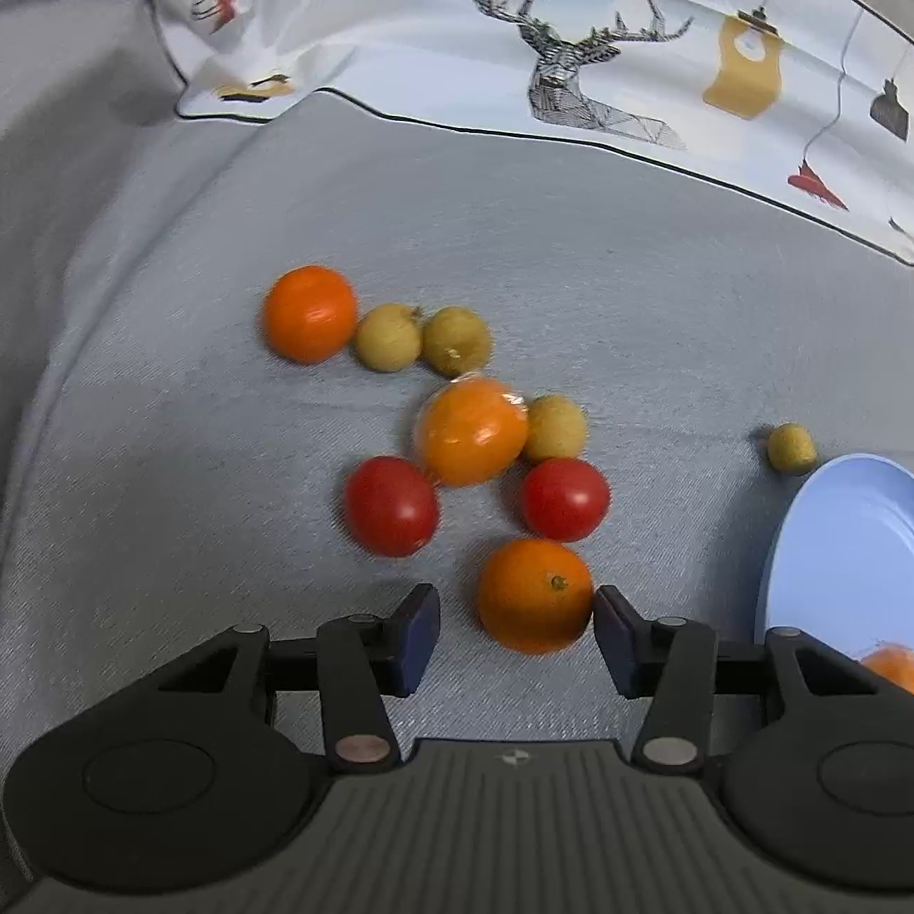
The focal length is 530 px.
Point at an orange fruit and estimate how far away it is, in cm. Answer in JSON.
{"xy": [535, 585], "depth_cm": 14.9}
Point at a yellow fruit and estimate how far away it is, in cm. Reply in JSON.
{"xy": [559, 427], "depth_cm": 19.6}
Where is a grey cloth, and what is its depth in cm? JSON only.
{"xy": [156, 471], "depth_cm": 16.1}
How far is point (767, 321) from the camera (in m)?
0.285
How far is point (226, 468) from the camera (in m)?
0.171
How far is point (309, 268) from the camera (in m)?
0.183
